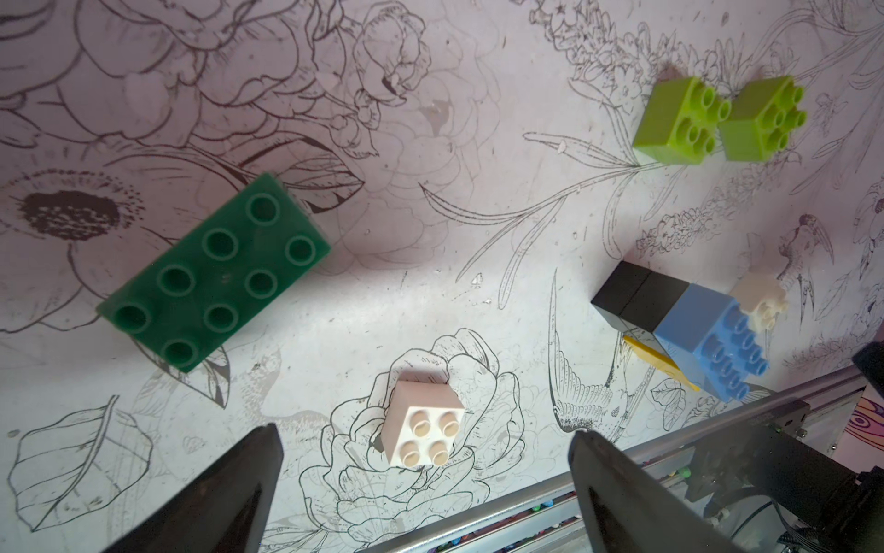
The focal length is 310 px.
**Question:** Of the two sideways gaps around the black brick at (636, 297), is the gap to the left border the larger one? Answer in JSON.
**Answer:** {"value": "yes"}

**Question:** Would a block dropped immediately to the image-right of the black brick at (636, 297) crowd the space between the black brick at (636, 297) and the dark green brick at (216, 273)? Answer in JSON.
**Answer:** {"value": "no"}

